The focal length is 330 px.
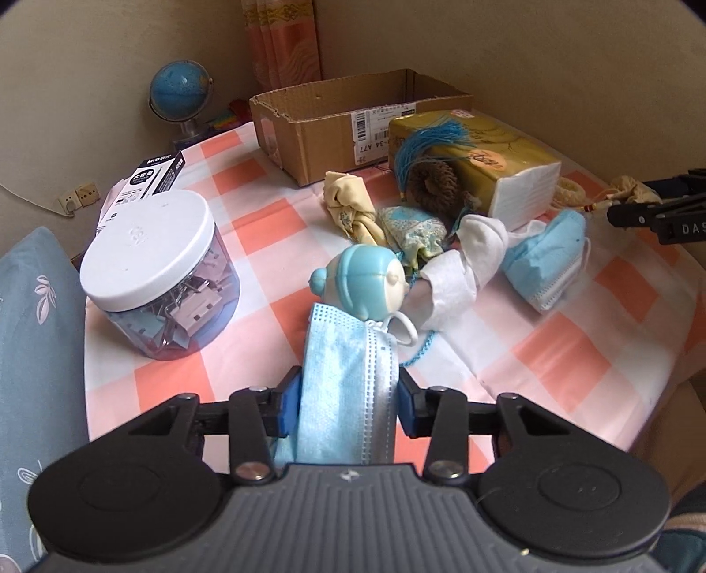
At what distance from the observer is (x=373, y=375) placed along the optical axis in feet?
0.436

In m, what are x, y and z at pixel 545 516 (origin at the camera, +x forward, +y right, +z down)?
(0.041, 0.035, 0.039)

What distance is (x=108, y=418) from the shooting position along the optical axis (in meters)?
0.168

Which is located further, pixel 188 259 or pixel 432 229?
pixel 432 229

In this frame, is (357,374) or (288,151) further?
(288,151)

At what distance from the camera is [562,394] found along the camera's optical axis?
15.8 centimetres

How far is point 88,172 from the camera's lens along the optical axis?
0.880m

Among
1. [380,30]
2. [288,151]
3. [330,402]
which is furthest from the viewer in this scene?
[380,30]

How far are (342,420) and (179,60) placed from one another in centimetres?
127.4

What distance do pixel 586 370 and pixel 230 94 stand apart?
1.323 meters

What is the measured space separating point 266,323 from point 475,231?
14.6cm

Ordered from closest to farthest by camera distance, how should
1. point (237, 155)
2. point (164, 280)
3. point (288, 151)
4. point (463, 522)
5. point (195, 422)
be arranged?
point (463, 522), point (195, 422), point (164, 280), point (288, 151), point (237, 155)

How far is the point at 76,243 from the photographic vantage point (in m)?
1.010

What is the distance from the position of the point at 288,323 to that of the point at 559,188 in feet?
0.965

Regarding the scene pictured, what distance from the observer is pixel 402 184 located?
265mm

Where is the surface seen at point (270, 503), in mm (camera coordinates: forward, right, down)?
(50, -14, 38)

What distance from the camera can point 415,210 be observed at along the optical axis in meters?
0.248

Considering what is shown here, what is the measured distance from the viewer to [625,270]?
212mm

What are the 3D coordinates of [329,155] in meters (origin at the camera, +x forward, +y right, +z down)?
(0.289, -0.018, -0.132)

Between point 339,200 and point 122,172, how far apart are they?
119.7cm

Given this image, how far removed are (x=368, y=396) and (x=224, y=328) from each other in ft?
0.410

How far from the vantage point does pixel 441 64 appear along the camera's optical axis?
1.482ft

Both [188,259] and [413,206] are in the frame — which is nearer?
[188,259]
